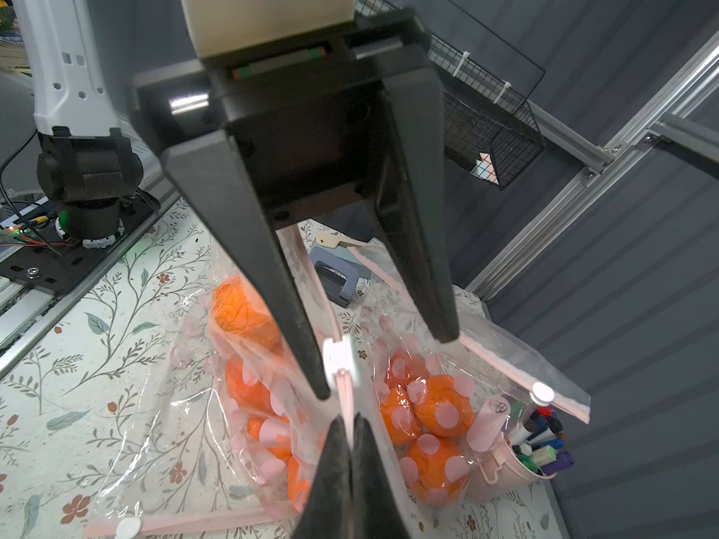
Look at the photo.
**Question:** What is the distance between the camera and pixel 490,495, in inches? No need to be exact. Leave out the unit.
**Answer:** 16

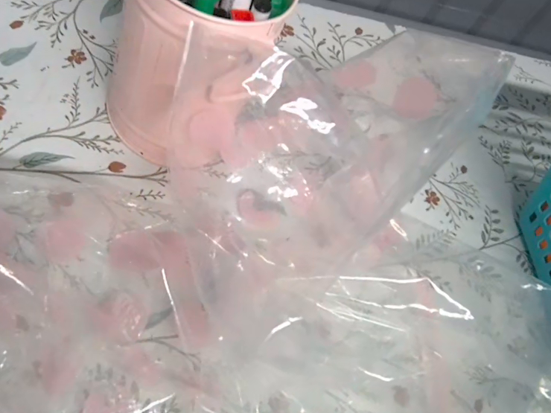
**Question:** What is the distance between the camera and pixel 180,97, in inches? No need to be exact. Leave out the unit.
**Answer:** 11

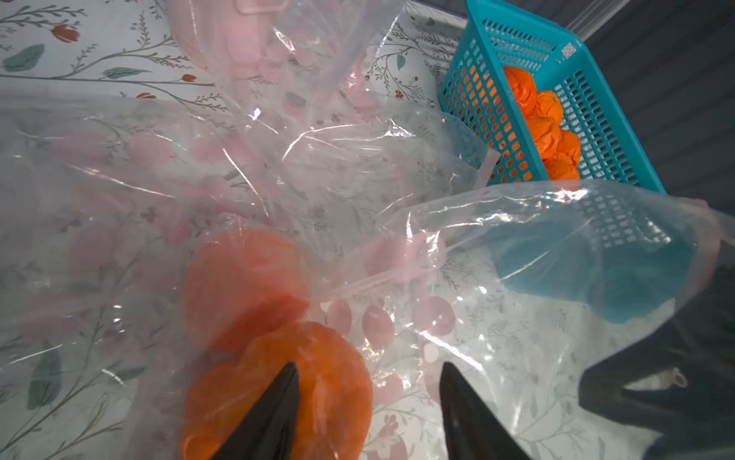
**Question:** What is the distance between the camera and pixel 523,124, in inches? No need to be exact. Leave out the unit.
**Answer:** 10

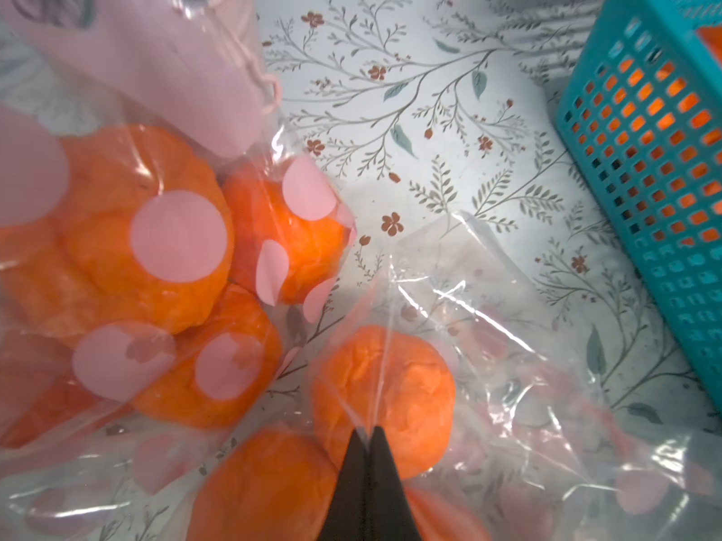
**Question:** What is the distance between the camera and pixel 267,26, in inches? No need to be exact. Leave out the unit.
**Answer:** 10

